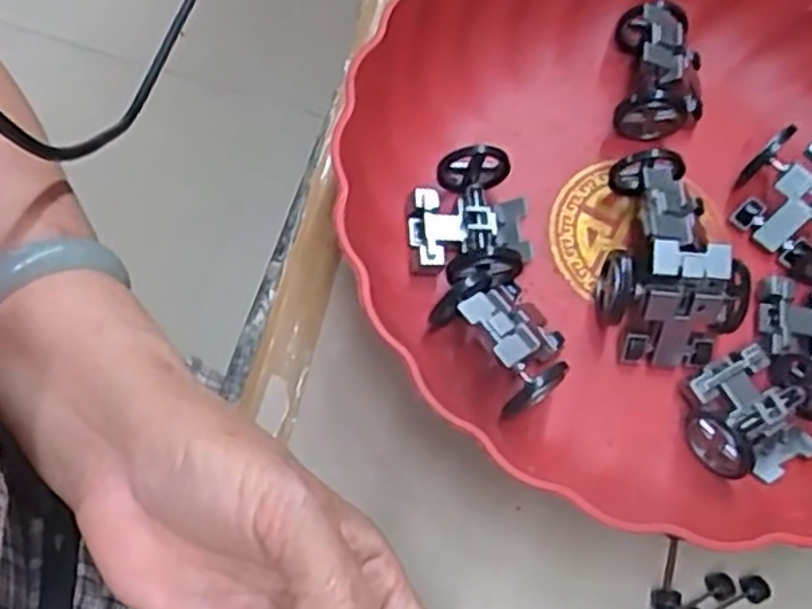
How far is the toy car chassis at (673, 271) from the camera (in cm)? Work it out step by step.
Endpoints: (664, 147), (664, 369)
Physical size ≈ 8.2 cm
Apparent size = 369 − 147 = 222 px
Focal length ≈ 830 px
Distance = focal length × physical size / apparent size = 830 × 8.2 / 222 = 30.7 cm
